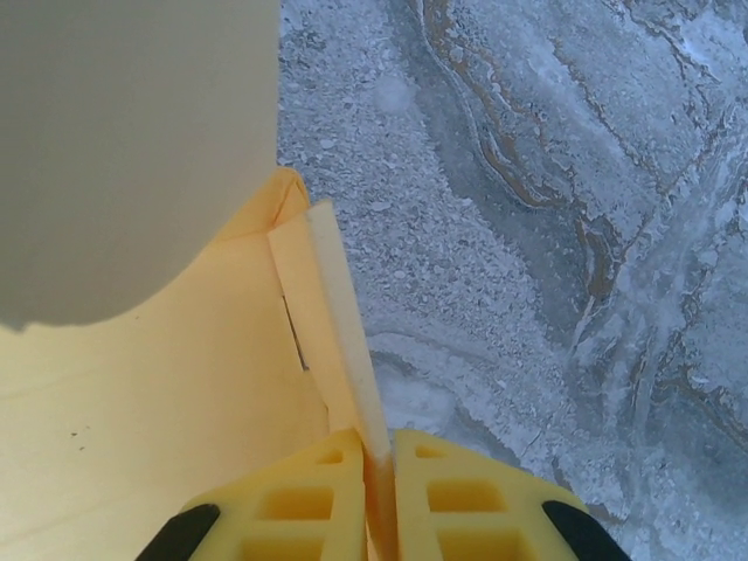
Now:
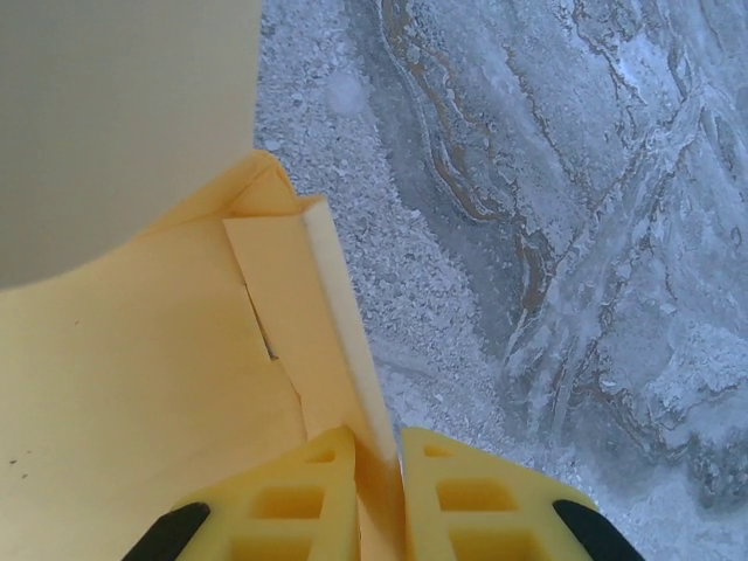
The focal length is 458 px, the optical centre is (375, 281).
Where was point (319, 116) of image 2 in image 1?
[369, 115]
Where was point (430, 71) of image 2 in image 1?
[474, 68]
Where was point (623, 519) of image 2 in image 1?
[735, 538]
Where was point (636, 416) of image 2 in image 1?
[740, 419]
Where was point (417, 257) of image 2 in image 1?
[471, 243]
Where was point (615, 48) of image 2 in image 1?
[677, 28]
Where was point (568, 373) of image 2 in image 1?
[648, 366]
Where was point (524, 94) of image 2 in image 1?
[575, 82]
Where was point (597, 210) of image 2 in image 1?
[669, 194]
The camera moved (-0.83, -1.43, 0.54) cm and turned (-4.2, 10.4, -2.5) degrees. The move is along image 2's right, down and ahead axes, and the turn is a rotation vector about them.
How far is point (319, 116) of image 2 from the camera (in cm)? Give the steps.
In image 1: (369, 115)
Lens distortion: small
Without the rotation = (369, 115) rotated by (4.2, -10.4, 2.5) degrees = (292, 70)
Parallax in y = 70 - 116 = -46 px
Pixels from centre = 70 - 281 = -211 px
Depth = (focal length * move down - pixels from centre * move ahead) / parallax = (458 * (-1.43) - (-211) * 0.54) / (-46) = (-654.94 - (-113.94)) / (-46) = -541 / (-46) = 11.8 cm
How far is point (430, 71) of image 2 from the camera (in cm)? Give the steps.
In image 1: (474, 68)
Lens distortion: small
Without the rotation = (474, 68) rotated by (4.2, -10.4, 2.5) degrees = (401, 34)
Parallax in y = 34 - 71 = -37 px
Pixels from centre = 34 - 281 = -247 px
Depth = (focal length * move down - pixels from centre * move ahead) / parallax = (458 * (-1.43) - (-247) * 0.54) / (-37) = (-654.94 - (-133.38)) / (-37) = -521.56 / (-37) = 14.1 cm
